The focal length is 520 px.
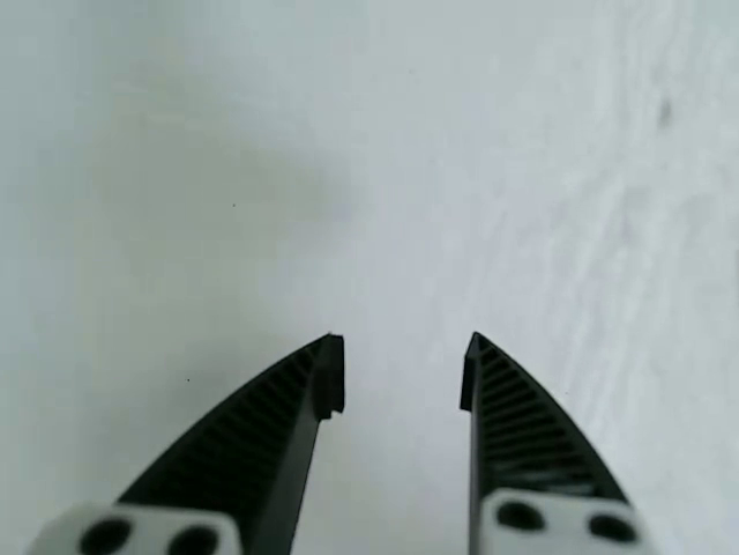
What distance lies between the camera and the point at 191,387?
0.234 metres

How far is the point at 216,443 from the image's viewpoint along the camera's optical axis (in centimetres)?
9.3

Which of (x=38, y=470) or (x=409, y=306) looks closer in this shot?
(x=409, y=306)

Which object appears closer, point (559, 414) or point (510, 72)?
point (559, 414)

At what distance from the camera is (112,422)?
0.805 feet

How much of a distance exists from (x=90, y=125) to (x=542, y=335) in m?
0.212

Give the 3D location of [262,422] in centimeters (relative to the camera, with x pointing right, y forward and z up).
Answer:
(-2.0, 10.0, -2.8)

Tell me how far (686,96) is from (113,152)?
0.227m

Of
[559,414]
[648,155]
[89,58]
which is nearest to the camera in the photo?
[559,414]

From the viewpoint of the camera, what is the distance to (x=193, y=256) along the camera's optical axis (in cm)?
22.7

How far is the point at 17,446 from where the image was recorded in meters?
0.259

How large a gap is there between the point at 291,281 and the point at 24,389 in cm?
15.0

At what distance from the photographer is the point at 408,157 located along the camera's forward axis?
202mm

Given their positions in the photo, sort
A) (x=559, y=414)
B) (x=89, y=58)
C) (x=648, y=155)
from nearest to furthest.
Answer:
(x=559, y=414)
(x=648, y=155)
(x=89, y=58)

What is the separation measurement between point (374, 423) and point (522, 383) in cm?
11.6

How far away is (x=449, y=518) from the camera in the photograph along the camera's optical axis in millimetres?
212

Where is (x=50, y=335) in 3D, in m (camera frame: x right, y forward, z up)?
(-0.151, 0.248, -0.028)

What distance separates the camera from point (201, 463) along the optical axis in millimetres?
89

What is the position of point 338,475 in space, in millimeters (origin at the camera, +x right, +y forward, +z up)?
(-13, 221, -84)

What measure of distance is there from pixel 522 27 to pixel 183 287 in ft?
0.562

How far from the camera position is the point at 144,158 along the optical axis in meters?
0.228

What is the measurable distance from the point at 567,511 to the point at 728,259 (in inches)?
5.77
